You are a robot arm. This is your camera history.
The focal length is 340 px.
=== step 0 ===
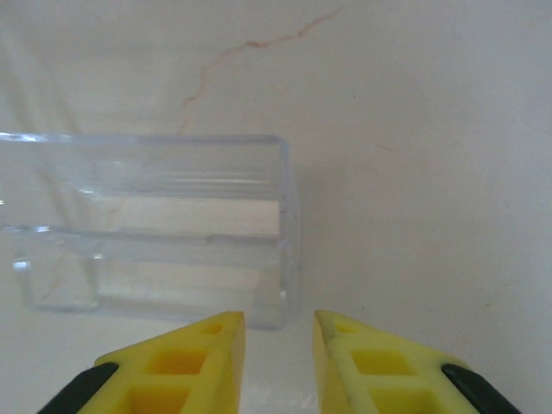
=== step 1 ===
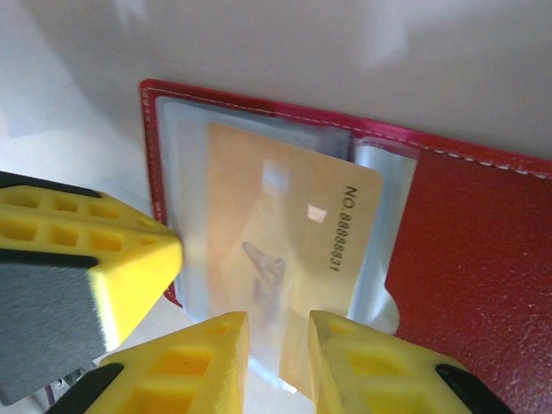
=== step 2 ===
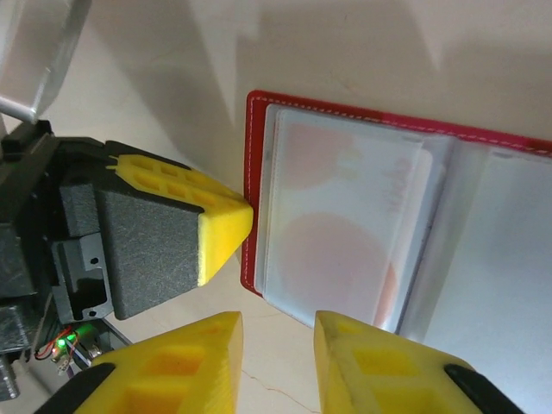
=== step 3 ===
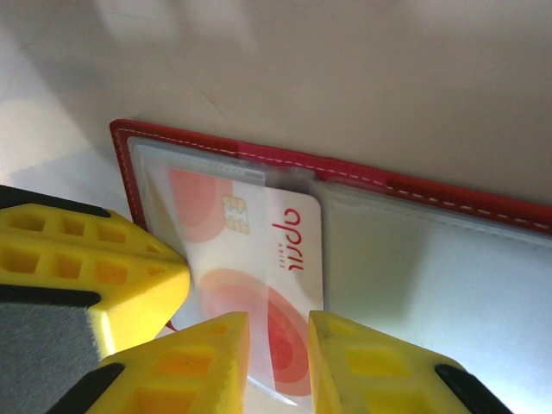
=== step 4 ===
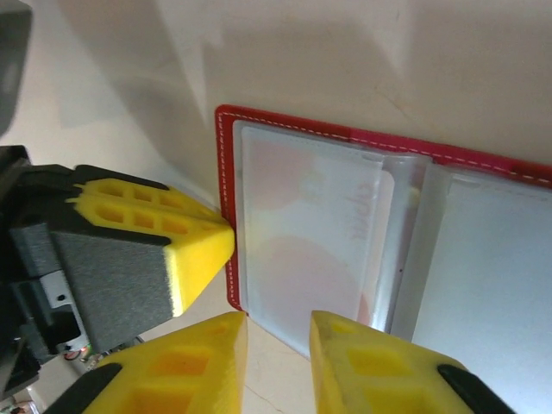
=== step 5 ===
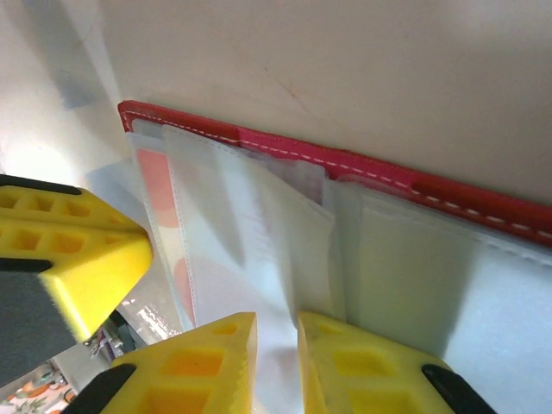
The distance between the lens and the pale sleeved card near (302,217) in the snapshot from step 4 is 12.0 cm.
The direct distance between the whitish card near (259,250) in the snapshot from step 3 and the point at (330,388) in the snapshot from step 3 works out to 4.8 cm.
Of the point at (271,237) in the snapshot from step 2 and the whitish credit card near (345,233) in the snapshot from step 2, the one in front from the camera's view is the whitish credit card near (345,233) in the snapshot from step 2.
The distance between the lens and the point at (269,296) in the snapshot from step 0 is 16.6 cm.
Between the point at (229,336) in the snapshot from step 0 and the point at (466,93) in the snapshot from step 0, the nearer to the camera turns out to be the point at (229,336) in the snapshot from step 0.
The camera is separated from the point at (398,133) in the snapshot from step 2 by 10.8 cm.
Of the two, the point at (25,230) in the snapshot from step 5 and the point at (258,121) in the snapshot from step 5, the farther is the point at (25,230) in the snapshot from step 5.
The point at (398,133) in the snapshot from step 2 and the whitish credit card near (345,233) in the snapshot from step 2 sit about 4.2 cm from each other.
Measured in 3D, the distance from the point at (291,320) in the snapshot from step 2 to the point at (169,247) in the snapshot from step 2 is 8.3 cm.
